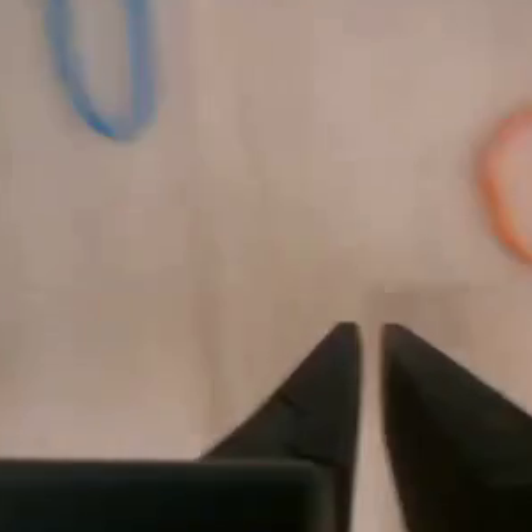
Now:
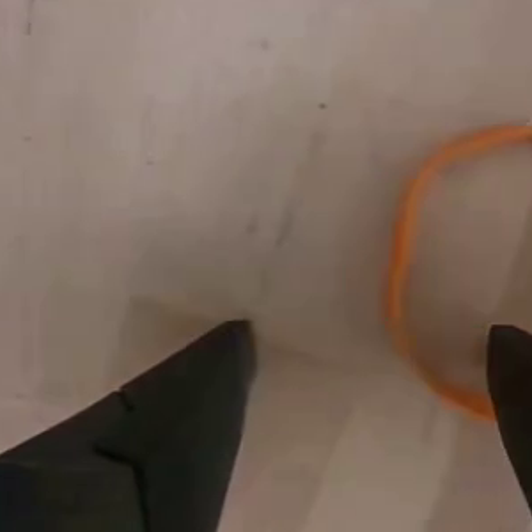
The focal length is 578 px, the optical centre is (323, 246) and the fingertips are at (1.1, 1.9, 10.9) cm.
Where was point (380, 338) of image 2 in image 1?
[505, 253]
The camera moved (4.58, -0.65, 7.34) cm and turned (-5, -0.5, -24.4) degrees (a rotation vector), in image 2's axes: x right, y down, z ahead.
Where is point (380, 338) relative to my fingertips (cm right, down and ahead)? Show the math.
Match in image 1: (505, 253)
Lens distortion: small
Without the rotation = (505, 253) rotated by (5, 0.5, 24.4) degrees = (501, 280)
Shift in x = 501 − 380 = 121 px
Pixels from centre = 501 − 323 = 178 px
Depth = (focal length × move right − pixels from centre × move ahead) ÷ shift = (578 × 4.58 − 178 × 7.34) ÷ 121 = (2647.24 − 1306.52) ÷ 121 = 1340.72 ÷ 121 = 11.1 cm
Right of the camera = (x − centre x) × depth ÷ focal length = (380 − 323) × 11.1 ÷ 578 = 1.1 cm
Down from the camera = (y − centre y) × depth ÷ focal length = (338 − 246) × 11.1 ÷ 578 = 1.8 cm
Offset = (right, down, depth) − fingertips = (1.1, 1.8, 11.1) − (1.1, 1.9, 10.9) = (0.0, -0.1, 0.2) cm
Would the fingertips close on that exact spot? yes
